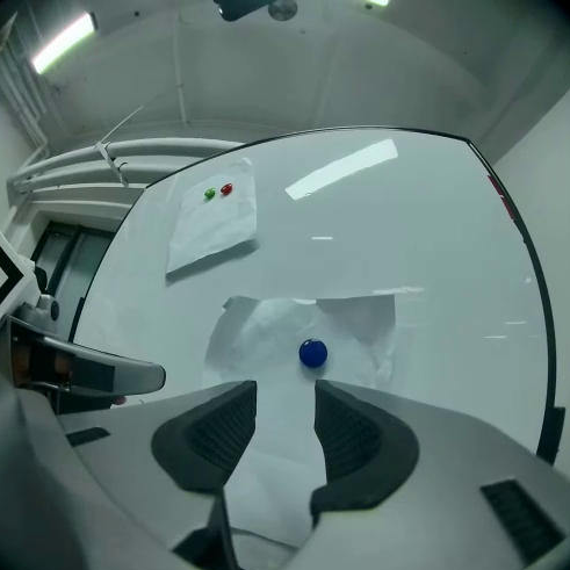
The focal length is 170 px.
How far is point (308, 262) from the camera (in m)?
0.22
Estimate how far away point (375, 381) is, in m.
0.15
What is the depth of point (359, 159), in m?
0.28
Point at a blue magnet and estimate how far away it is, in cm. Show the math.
Pixel: (312, 354)
Opposite edges: (312, 339), (312, 368)
Span in pixels = 368 − 339 = 29 px
Actual span ≈ 3.0 cm
Distance = focal length × actual span / span in pixels = 170 × 3.0 / 29 = 17.6 cm
